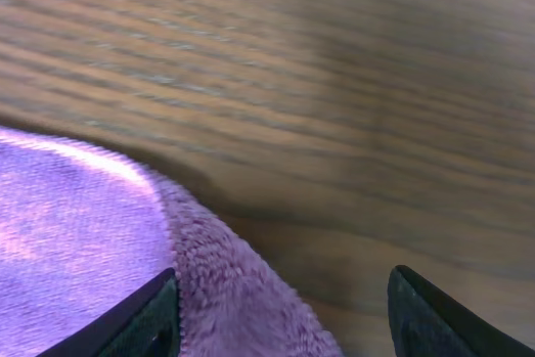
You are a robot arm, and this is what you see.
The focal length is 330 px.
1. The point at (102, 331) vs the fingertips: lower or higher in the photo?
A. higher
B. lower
B.
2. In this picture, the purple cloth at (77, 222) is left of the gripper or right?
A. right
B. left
B.
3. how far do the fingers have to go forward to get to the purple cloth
15 millimeters
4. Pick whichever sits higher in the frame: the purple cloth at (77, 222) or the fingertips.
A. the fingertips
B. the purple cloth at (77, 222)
B.
